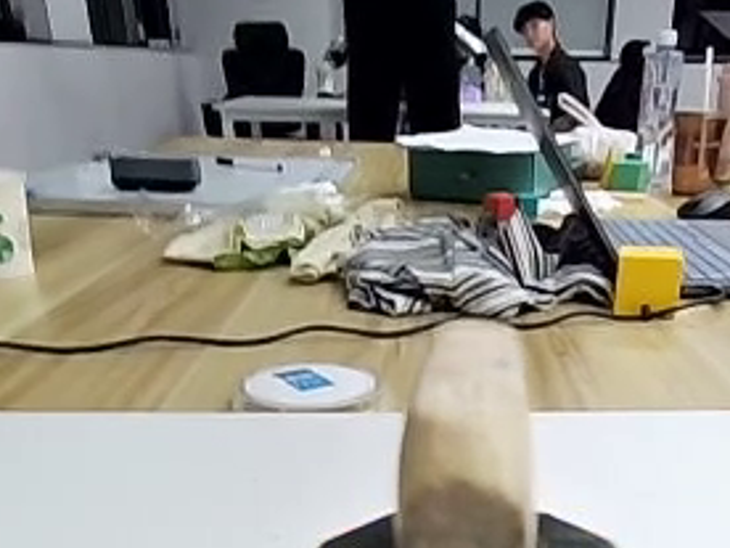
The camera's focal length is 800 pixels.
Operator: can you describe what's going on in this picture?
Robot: it's a cluttered wooden table in an office-like room, with striped cloth, a green box, a laptop and a cable on it. a gripper in front holds a rounded, pale wooden piece. in the background there's someone in dark clothes standing and another person wearing a cap.
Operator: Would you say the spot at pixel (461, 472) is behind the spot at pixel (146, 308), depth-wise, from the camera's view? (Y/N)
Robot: N
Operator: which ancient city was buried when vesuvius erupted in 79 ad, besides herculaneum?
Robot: pompeii
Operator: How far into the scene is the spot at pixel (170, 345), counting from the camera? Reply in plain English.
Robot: Around 46.6 centimetres.
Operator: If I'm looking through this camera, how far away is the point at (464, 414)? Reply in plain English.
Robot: 6.9 centimetres.
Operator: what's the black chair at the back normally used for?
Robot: sitting on, usually at a desk
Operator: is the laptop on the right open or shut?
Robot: open
